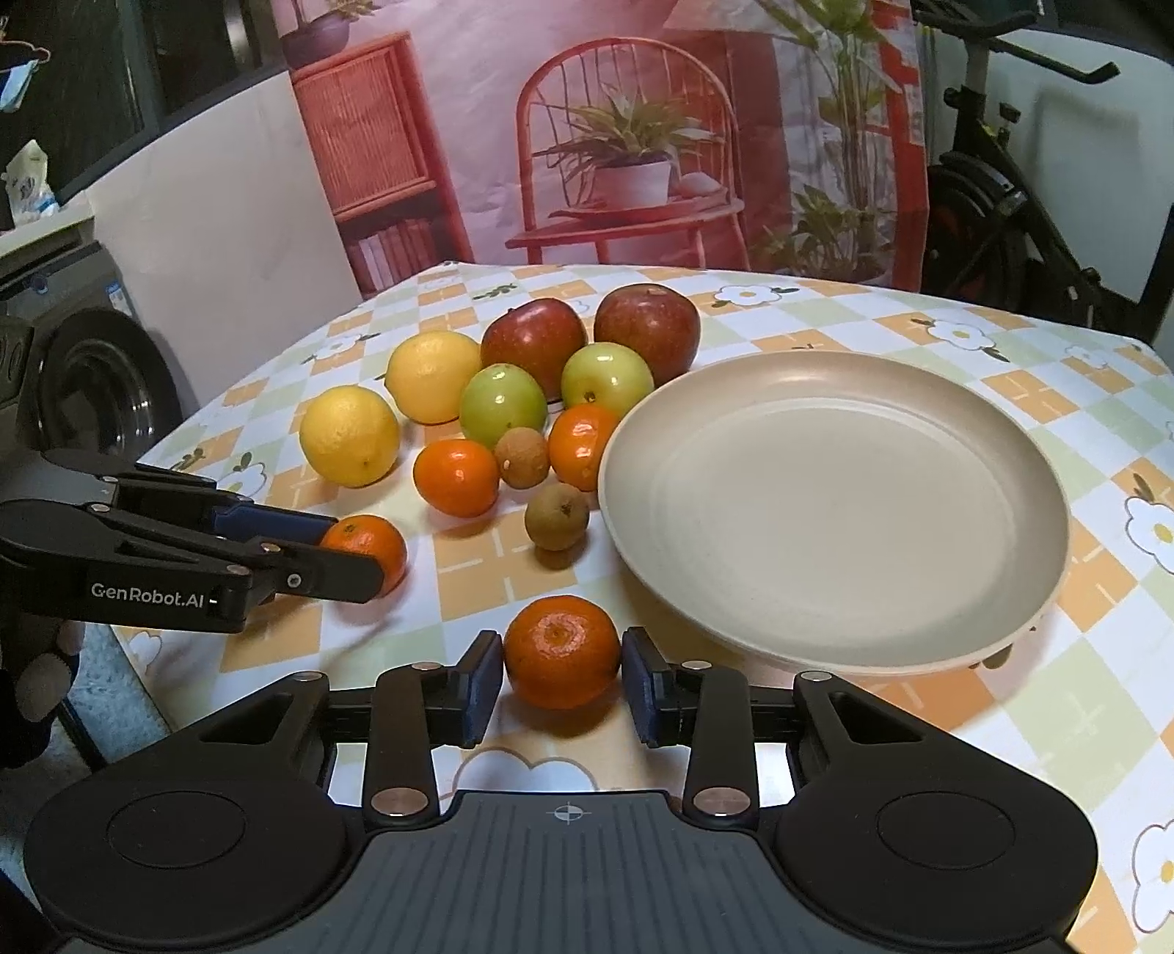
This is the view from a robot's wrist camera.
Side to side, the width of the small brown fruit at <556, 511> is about 2.5 centimeters.
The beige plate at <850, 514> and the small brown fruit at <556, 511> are 12.1 centimeters apart.
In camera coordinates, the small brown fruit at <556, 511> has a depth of 21.3 centimeters.
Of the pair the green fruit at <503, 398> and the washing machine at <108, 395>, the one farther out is the washing machine.
